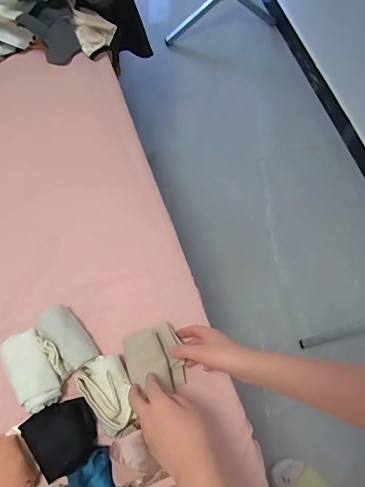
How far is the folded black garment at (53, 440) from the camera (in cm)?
49.1
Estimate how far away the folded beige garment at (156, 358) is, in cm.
53.6
